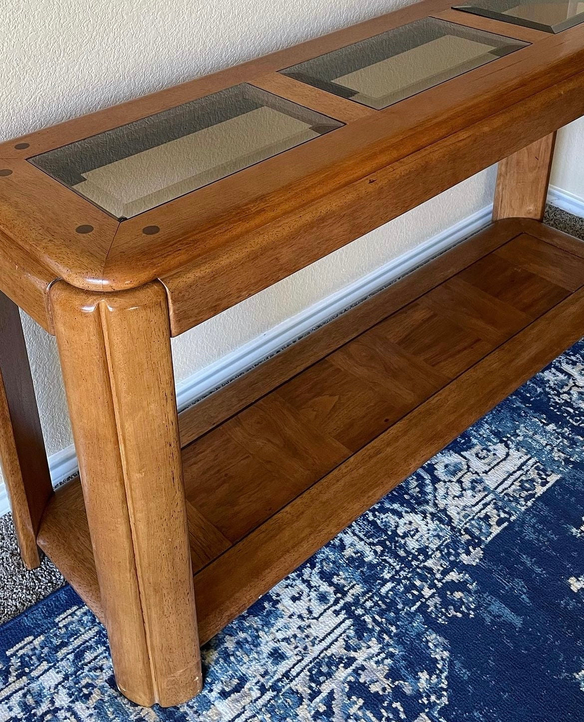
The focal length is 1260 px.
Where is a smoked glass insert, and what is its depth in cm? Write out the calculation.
Location: (182, 148)
Opposite edges: (56, 178), (338, 122)
Size in the image = √((338 − 56)² + (178 − 122)²) = 288 px
True size ≈ 35.9 cm
Distance = focal length × true size ÷ size in the image = 1260 × 35.9 ÷ 288 = 157.1 cm
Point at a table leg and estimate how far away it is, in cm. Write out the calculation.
Location: (132, 483)
Opposite edges: (106, 296), (163, 703)
Size in the image = √((163 − 106)² + (703 − 296)²) = 411 px
True size ≈ 47.5 cm
Distance = focal length × true size ÷ size in the image = 1260 × 47.5 ÷ 411 = 145.6 cm
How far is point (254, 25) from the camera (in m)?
1.913
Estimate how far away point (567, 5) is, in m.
1.942
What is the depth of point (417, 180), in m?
1.555
